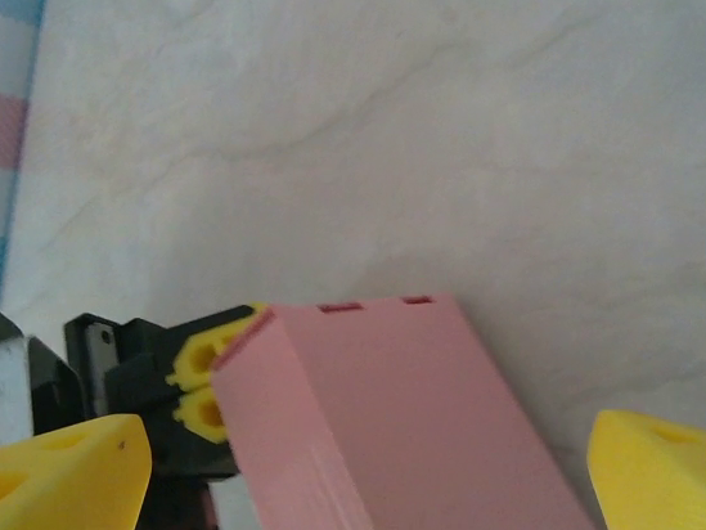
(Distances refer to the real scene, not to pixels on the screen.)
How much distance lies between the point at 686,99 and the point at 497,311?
109 millimetres

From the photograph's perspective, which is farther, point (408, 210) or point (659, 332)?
point (408, 210)

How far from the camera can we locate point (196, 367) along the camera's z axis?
0.187 m

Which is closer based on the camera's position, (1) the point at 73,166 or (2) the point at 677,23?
(2) the point at 677,23

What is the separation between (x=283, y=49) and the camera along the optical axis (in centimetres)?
31.0

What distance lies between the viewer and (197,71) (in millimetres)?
366

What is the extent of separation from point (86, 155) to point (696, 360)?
0.494 m

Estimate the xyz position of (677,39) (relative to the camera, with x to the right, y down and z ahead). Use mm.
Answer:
(120, -84, 181)

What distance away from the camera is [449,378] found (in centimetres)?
18.4

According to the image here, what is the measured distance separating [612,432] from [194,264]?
32.1 cm

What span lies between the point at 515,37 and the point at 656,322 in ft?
0.436

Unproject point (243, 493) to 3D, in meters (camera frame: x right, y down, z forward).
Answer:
(-0.070, 0.147, 0.330)

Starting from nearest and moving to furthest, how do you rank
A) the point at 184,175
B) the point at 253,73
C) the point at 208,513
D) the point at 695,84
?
the point at 695,84
the point at 208,513
the point at 253,73
the point at 184,175

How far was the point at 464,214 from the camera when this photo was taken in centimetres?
23.4

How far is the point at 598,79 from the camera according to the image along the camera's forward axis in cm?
19.8

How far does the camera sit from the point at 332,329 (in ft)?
0.535

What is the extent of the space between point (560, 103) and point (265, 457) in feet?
0.581

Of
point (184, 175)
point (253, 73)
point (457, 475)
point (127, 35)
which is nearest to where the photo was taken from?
point (457, 475)

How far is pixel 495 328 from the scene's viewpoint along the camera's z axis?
0.736 feet

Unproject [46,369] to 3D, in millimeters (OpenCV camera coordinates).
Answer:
(-86, 29, 143)

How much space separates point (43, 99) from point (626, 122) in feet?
1.886

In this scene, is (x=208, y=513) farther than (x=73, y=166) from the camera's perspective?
No

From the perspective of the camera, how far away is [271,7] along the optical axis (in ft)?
1.041
